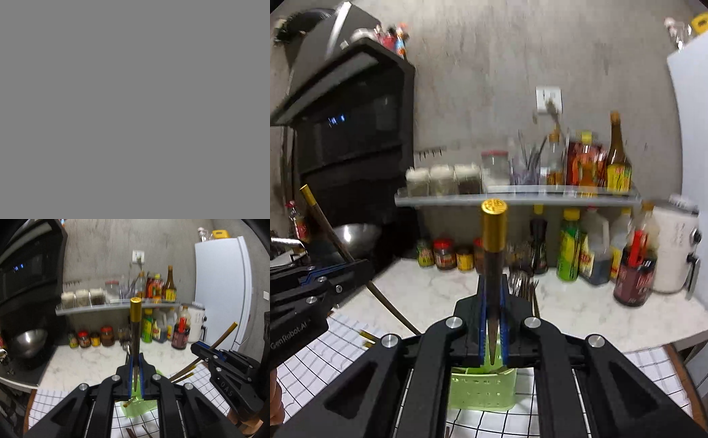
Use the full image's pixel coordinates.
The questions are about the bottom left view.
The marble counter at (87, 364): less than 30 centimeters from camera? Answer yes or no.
no
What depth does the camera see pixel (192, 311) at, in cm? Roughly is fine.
roughly 64 centimeters
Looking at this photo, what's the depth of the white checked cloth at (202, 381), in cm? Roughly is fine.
roughly 39 centimeters
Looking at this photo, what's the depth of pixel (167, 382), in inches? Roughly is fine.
roughly 3 inches
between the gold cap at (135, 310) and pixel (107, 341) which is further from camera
pixel (107, 341)
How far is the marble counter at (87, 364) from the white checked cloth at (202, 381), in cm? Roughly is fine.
roughly 61 centimeters
